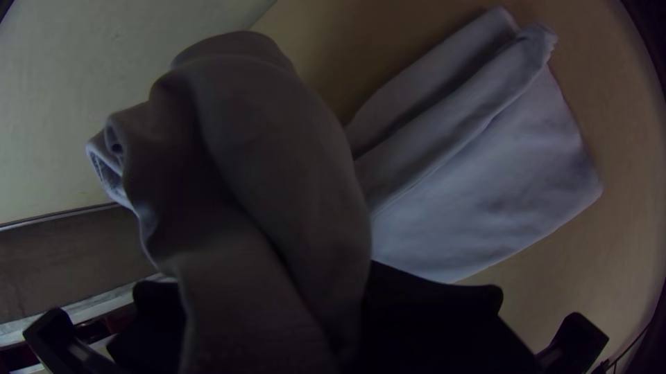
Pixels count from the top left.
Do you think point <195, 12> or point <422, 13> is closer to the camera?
point <422, 13>
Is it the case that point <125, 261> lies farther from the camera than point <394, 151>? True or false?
True.
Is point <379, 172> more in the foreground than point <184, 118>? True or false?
False.
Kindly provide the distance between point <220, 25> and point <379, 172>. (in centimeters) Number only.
29.1
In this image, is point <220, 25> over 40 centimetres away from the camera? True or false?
False.
